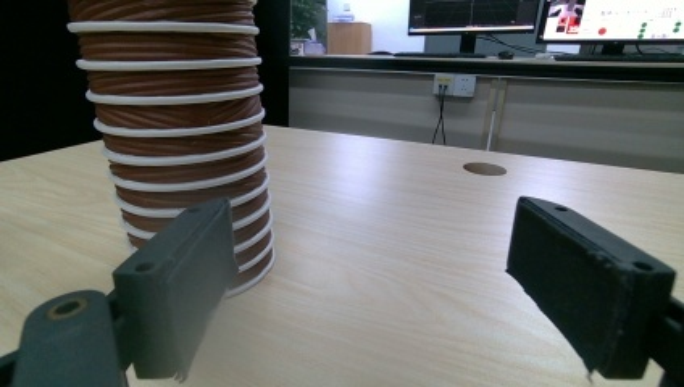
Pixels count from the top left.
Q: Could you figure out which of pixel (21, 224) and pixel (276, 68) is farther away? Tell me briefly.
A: pixel (276, 68)
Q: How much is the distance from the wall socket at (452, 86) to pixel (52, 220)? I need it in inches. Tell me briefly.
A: It's about 57.6 inches.
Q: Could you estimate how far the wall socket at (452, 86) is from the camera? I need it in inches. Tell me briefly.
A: Close to 58.1 inches.
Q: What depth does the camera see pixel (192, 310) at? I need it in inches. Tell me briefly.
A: The camera is 2.9 inches from pixel (192, 310).
